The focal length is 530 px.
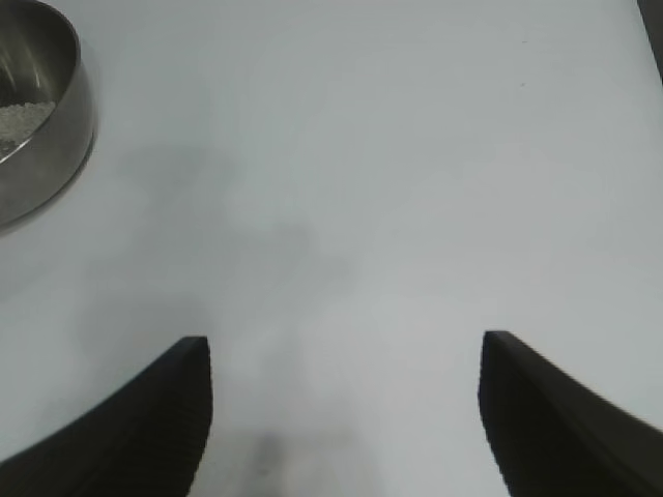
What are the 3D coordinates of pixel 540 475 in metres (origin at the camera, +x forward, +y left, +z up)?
(0.092, -0.035, -0.041)

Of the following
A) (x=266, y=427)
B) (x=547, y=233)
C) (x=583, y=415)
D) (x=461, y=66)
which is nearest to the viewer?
(x=583, y=415)

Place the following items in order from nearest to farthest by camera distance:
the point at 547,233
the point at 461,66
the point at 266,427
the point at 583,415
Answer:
the point at 583,415 → the point at 266,427 → the point at 547,233 → the point at 461,66

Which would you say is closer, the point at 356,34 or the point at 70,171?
the point at 70,171

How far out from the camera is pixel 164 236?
387mm

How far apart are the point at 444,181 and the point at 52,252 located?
0.293 metres

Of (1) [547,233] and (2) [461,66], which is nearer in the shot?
(1) [547,233]

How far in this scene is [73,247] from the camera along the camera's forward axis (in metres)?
0.381

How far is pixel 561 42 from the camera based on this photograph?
19.65 inches

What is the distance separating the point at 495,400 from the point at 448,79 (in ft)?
1.333

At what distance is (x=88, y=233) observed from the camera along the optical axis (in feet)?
1.273

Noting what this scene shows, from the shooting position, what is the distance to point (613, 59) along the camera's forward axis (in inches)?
19.17

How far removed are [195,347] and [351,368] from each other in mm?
233

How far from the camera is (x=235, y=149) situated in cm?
43.1

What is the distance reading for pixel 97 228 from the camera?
39.1cm

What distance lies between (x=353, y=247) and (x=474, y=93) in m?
0.188

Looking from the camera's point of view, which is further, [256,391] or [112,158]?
[112,158]

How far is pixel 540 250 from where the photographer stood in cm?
38.2

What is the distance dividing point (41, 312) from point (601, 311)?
370mm

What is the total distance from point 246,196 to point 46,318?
0.517ft

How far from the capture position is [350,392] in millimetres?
325

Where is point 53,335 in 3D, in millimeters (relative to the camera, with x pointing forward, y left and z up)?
(344, 180, -64)

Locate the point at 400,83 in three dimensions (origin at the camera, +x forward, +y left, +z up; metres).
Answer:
(0.470, -0.058, 0.136)
